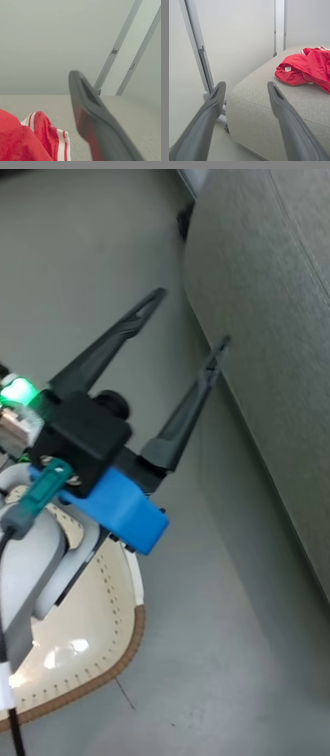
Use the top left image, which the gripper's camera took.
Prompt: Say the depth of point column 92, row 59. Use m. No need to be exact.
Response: 1.24 metres

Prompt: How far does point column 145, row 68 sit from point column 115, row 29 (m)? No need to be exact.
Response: 0.26 metres

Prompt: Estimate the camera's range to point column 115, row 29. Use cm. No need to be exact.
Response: 124 centimetres

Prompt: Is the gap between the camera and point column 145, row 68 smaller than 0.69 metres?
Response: no

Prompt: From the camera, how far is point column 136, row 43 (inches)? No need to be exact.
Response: 50 inches

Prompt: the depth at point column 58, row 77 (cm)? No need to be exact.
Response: 112 centimetres

